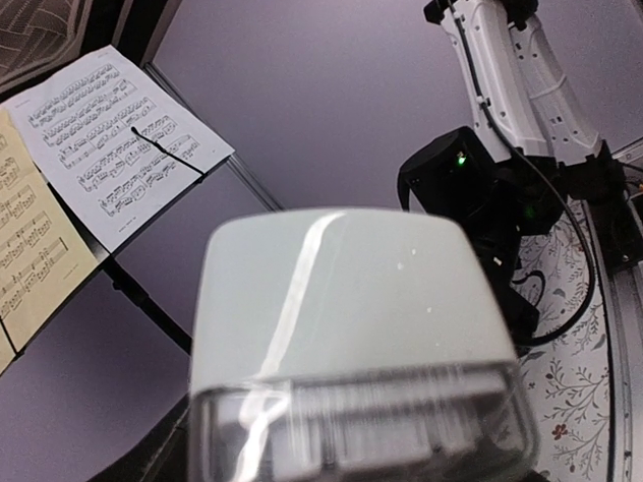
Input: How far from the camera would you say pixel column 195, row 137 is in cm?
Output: Pixel column 195, row 137 sits about 42.5cm away.
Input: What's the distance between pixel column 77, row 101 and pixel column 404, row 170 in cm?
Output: Roughly 44.2cm in a straight line.
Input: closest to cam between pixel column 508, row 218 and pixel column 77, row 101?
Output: Pixel column 508, row 218 is closer.
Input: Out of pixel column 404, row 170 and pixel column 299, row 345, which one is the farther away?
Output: That's pixel column 404, row 170.
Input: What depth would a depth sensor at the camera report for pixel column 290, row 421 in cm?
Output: Maybe 5.1cm.
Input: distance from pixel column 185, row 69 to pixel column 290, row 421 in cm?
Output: About 104.8cm.
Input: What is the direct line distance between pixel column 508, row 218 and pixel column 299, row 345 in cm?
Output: Just about 25.4cm.
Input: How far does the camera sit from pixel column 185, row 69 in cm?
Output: 87.0cm.
